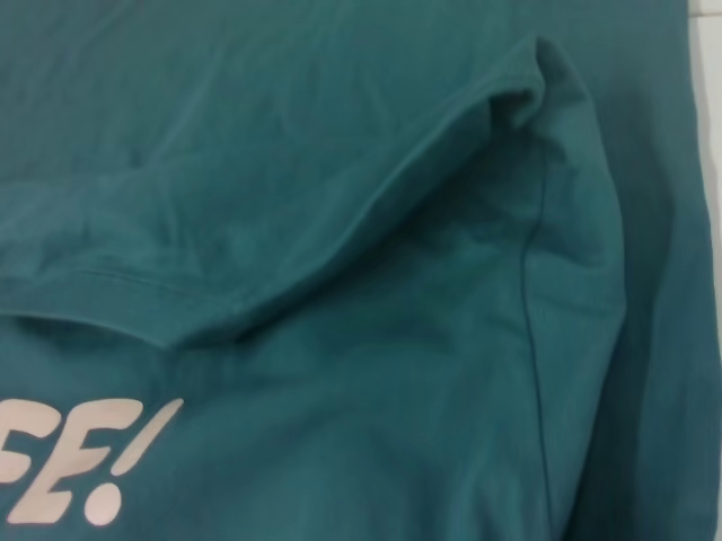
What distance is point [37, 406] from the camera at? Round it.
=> approximately 0.29m
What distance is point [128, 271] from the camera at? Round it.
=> approximately 0.31m
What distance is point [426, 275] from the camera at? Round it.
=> approximately 0.26m
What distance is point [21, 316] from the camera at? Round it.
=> approximately 0.31m
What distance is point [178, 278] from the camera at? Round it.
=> approximately 0.30m
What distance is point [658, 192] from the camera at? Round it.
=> approximately 0.25m
